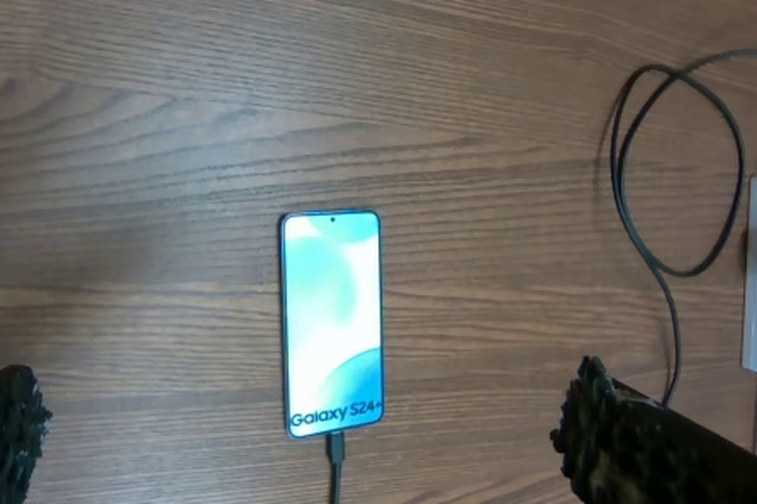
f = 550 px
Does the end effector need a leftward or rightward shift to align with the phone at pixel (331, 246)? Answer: right
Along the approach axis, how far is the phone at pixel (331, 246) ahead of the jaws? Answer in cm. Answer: 26.7
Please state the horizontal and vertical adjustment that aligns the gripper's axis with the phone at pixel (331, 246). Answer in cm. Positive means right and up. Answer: 1.5, -12.8
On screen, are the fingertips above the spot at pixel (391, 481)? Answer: yes
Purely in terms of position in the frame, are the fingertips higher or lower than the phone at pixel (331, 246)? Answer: lower
